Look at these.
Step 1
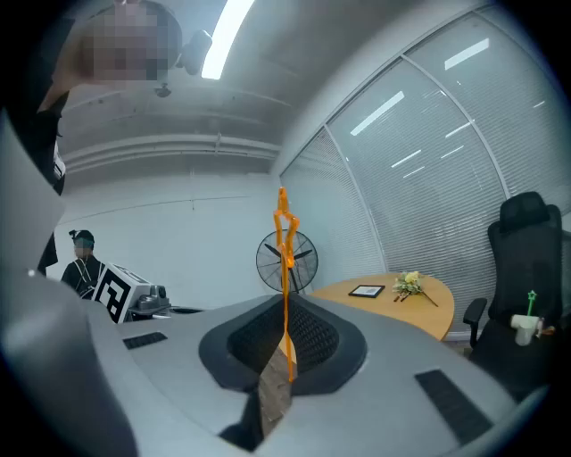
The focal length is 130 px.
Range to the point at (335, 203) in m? 1.40 meters
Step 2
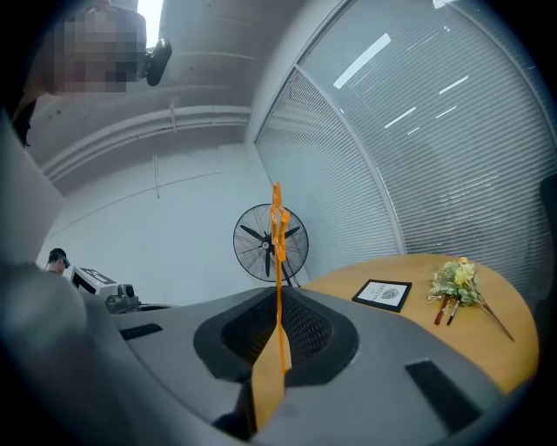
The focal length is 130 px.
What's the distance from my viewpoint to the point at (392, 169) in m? 0.57 meters
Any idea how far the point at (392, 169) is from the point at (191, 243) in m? 1.84 meters
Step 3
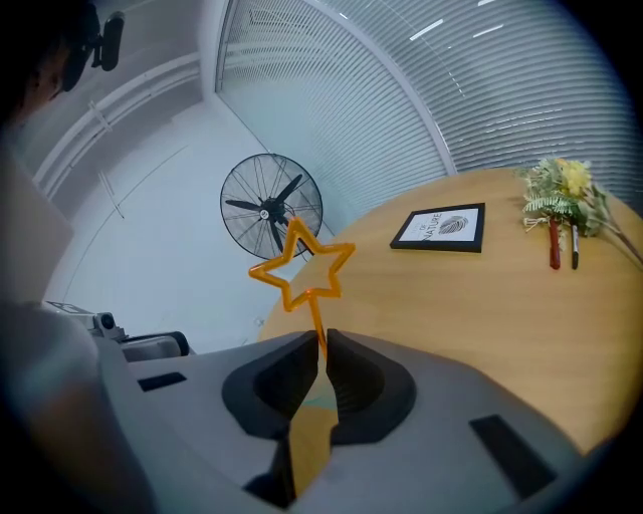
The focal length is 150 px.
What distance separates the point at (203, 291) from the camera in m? 1.12 meters
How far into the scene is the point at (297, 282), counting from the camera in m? 0.57 meters
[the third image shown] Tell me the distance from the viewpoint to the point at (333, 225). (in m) 1.37 meters
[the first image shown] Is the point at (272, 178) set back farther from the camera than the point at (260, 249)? yes
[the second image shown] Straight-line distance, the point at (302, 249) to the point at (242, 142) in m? 1.85 meters
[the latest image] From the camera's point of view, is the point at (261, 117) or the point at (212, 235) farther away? the point at (212, 235)
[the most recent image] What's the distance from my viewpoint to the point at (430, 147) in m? 0.47 meters
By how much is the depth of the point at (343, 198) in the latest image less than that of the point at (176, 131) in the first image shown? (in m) 0.47 meters
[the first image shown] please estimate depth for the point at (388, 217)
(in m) 0.96 meters
